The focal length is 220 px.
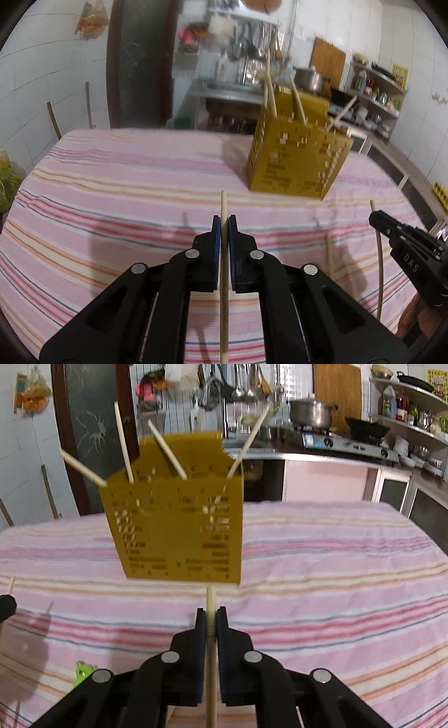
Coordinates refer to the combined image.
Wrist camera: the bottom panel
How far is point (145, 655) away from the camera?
181mm

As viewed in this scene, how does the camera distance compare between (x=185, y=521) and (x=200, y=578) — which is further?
(x=200, y=578)

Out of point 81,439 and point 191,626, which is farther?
point 81,439

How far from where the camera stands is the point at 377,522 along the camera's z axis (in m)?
0.369

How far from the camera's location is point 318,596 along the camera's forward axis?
0.236 m

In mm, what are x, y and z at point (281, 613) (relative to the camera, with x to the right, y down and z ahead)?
(60, 69, 220)

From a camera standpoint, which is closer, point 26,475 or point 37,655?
point 37,655

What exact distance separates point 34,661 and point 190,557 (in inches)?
8.87

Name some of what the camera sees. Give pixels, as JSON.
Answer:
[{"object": "green frog-headed utensil", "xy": [83, 671]}]

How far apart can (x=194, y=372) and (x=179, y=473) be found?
120.8 cm

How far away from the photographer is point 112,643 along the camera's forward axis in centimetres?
19.0

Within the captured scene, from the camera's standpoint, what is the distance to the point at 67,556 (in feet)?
1.000

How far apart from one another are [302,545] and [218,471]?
6.25 inches

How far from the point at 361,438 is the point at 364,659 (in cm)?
138.4

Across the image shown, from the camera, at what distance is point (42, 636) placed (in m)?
0.182

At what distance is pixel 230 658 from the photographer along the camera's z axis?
7.6cm

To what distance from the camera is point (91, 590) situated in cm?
24.9

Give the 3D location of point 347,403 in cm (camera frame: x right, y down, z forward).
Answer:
(92.2, -105.1, 121.8)
